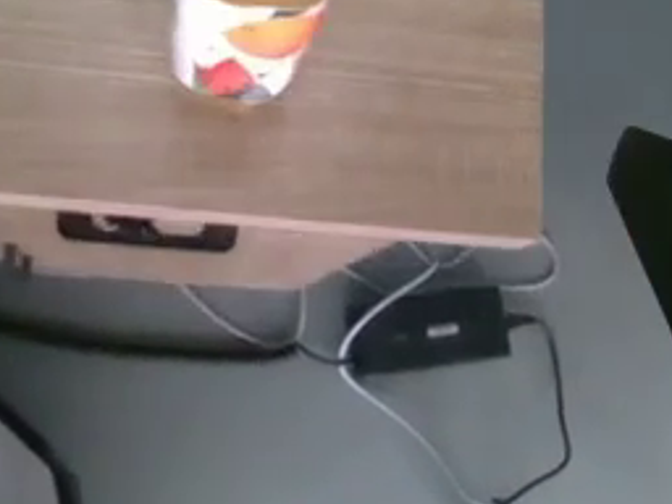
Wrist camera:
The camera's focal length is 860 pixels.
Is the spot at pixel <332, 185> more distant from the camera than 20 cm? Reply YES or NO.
YES

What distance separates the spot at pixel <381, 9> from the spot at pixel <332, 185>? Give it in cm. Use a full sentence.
Between the spot at pixel <381, 9> and the spot at pixel <332, 185>, the distance is 9.8 cm.

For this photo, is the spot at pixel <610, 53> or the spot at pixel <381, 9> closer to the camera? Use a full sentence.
Comparing how far the spot at pixel <610, 53> and the spot at pixel <381, 9> are from the camera, the nearer is the spot at pixel <381, 9>.

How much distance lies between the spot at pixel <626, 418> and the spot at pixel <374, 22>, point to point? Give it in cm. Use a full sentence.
As the crow flies, the spot at pixel <626, 418> to the spot at pixel <374, 22> is 92.9 cm.

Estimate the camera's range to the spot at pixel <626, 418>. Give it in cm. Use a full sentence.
The spot at pixel <626, 418> sits 123.1 cm from the camera.

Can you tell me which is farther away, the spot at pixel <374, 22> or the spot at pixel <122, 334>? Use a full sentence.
From the camera's viewpoint, the farther of the spot at pixel <374, 22> and the spot at pixel <122, 334> is the spot at pixel <122, 334>.

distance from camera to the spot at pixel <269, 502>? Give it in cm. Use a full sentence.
The spot at pixel <269, 502> has a depth from the camera of 110.9 cm.

